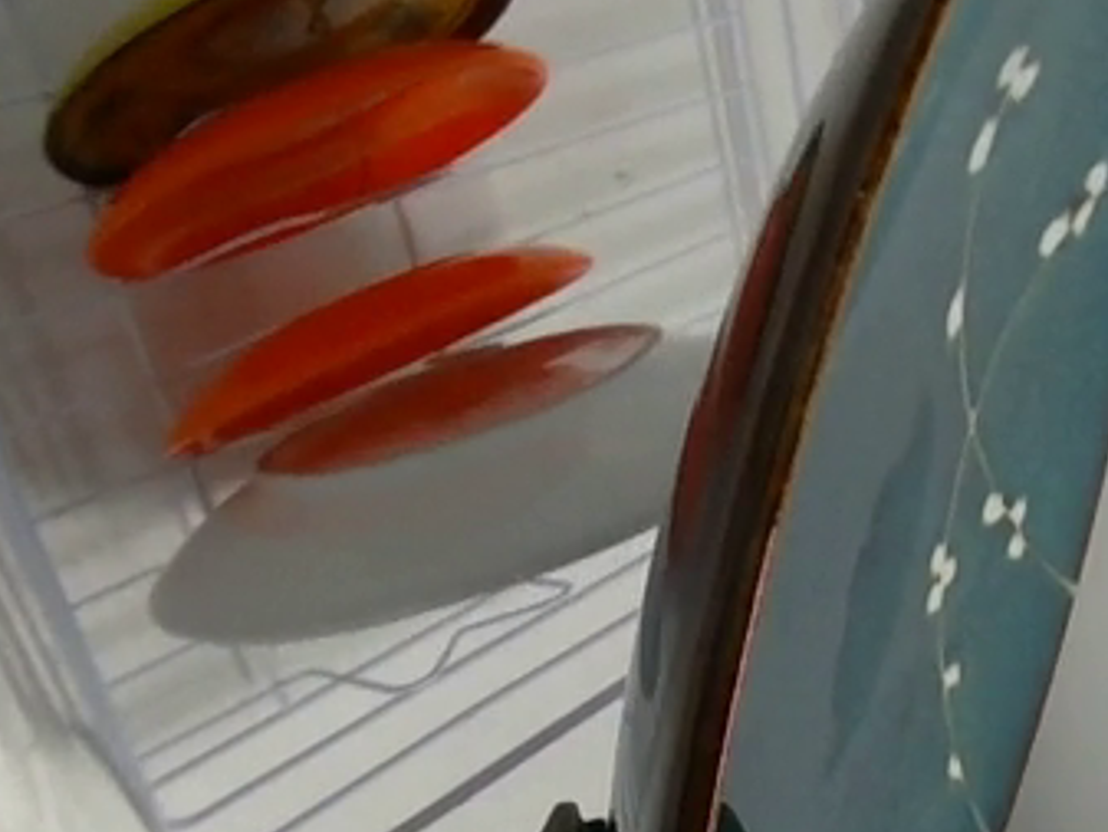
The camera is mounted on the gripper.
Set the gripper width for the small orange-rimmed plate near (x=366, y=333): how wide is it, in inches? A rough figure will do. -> 1 in
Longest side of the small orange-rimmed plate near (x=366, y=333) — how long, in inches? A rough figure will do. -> 5 in
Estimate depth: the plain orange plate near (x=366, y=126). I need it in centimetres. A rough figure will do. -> 36 cm
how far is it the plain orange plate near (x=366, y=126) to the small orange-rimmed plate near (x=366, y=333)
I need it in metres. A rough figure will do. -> 0.06 m
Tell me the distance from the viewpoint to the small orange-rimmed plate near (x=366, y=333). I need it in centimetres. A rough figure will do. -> 37 cm
